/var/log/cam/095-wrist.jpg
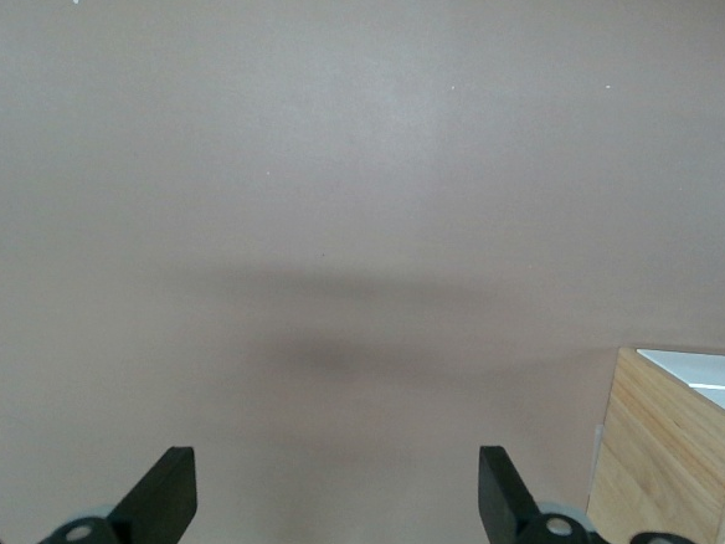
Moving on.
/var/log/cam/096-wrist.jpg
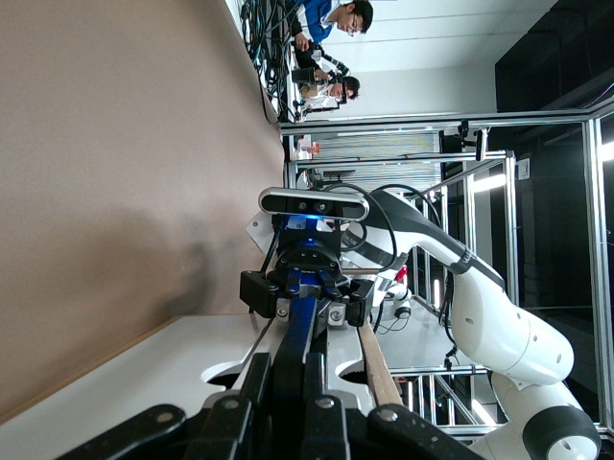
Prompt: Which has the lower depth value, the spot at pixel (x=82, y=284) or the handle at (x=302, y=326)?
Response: the handle at (x=302, y=326)

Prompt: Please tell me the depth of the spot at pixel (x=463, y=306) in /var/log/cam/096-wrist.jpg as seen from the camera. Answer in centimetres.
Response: 53.8 centimetres

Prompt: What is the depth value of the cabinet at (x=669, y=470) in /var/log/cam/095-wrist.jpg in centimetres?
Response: 47.1 centimetres

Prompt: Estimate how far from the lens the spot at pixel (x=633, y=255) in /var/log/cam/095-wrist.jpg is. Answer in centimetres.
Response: 55.0 centimetres

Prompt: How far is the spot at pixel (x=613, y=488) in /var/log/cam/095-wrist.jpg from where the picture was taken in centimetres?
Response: 56.2 centimetres

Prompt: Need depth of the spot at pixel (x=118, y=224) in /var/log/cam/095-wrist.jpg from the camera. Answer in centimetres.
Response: 54.8 centimetres

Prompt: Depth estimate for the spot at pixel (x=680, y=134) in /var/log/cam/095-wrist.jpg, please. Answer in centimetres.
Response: 52.2 centimetres

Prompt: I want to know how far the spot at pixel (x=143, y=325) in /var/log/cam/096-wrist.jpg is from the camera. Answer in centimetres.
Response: 34.5 centimetres

